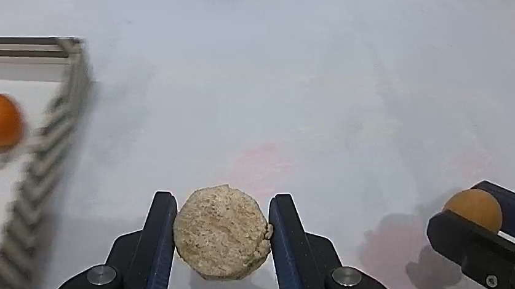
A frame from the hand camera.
If you guide a person sharing the camera's view toward the striped tray @ x=8, y=273 by clock directions, with 12 straight ahead, is it closer to 9 o'clock or 3 o'clock?
9 o'clock
If the robot turned its wrist camera as little as possible so that the striped tray @ x=8, y=273 just slipped out of view, would it turn left or right?
Right
